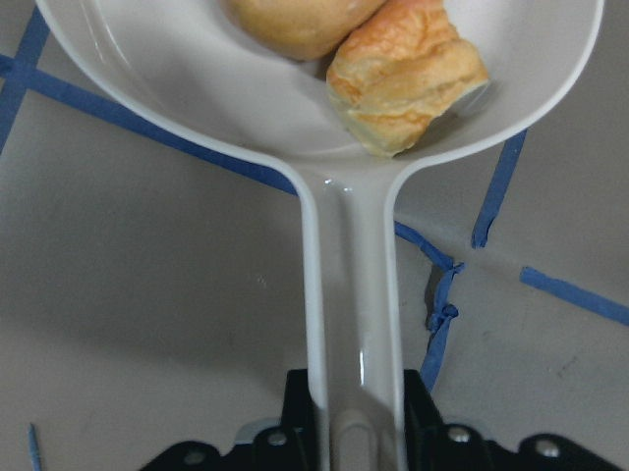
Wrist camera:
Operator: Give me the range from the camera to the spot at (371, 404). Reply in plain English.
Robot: Relative to the camera, the spot at (371, 404) sits at a depth of 137 mm.
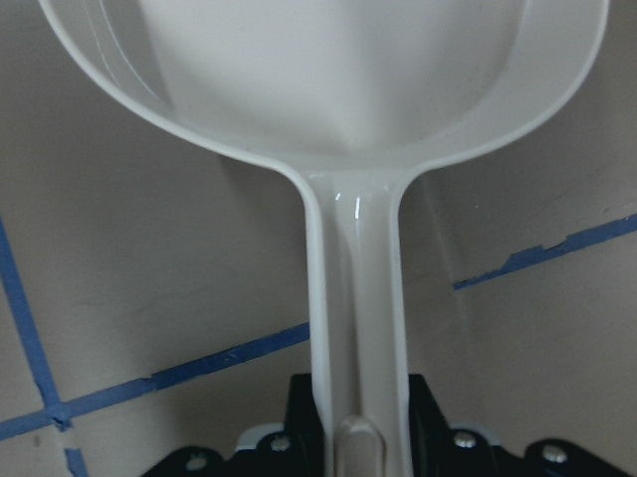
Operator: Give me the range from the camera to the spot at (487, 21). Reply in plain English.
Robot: Relative to the camera, the spot at (487, 21) sits at a depth of 213 mm.
